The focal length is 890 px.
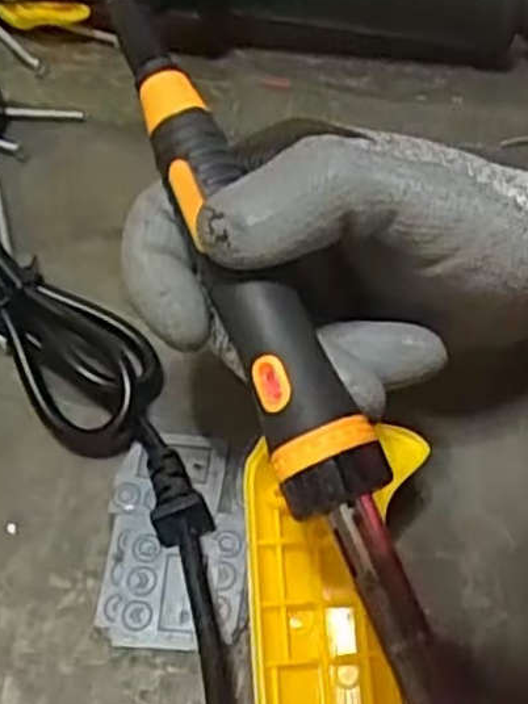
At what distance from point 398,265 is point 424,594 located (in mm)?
108

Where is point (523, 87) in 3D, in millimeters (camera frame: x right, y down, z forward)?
(113, -115, 383)

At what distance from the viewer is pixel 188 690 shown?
0.258 metres

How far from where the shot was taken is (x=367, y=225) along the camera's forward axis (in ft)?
0.664

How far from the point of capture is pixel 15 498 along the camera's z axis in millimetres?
291

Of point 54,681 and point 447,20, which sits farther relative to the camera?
point 447,20

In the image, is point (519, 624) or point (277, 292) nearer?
point (277, 292)

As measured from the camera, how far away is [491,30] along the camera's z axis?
373mm

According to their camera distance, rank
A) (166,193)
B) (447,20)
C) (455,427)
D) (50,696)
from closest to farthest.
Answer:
(166,193)
(50,696)
(455,427)
(447,20)

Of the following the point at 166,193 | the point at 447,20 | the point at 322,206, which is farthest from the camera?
the point at 447,20

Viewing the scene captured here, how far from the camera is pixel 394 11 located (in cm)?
37.2

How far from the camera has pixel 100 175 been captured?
35.7 cm

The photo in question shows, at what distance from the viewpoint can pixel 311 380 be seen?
0.203m

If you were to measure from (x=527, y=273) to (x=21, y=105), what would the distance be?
0.793 feet

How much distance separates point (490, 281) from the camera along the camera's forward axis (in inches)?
8.71

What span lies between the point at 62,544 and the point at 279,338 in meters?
0.120

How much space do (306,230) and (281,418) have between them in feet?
0.139

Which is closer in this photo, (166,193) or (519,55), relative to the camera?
(166,193)

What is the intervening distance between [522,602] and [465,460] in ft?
0.162

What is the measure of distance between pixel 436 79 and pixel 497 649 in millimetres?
244

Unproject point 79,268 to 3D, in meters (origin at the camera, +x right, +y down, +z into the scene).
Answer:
(-0.067, -0.030, 0.335)

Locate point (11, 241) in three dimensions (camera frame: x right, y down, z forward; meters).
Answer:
(-0.093, -0.041, 0.341)

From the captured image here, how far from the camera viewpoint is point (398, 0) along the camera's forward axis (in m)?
0.368
